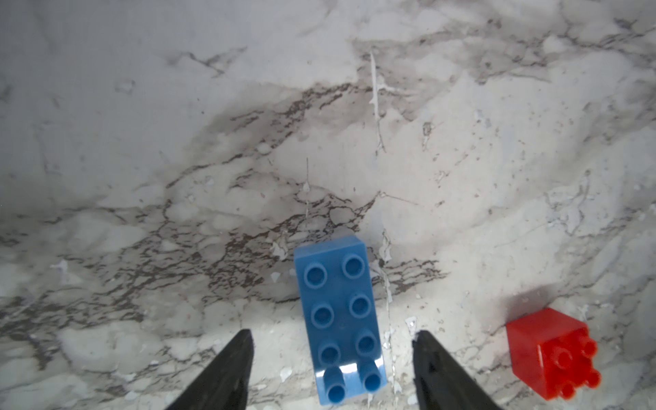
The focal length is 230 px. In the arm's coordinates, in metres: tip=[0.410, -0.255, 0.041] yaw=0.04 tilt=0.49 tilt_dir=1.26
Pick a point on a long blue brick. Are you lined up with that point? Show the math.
Long blue brick: at (339, 320)
Going straight down, the gripper lands at: (331, 339)
Gap right in the picture ~ 0.003 m
Gap up in the picture ~ 0.007 m
Picture right, in the arm's axes = (cos(yaw), sin(yaw)) = (cos(0.04), sin(0.04)) = (0.999, 0.040)
Picture up, in the arm's axes = (-sin(yaw), cos(yaw)) = (-0.040, 0.999)
Move = gap right * picture right + gap up * picture up = 0.003 * (0.999, 0.040) + 0.007 * (-0.040, 0.999) = (0.003, 0.007) m
Goal = tip + move = (0.410, -0.255) + (0.003, 0.007) = (0.413, -0.248) m
Distance to move = sqrt(0.003**2 + 0.007**2) = 0.008 m
Lined up (within 0.02 m)? 0.008 < 0.02, so yes
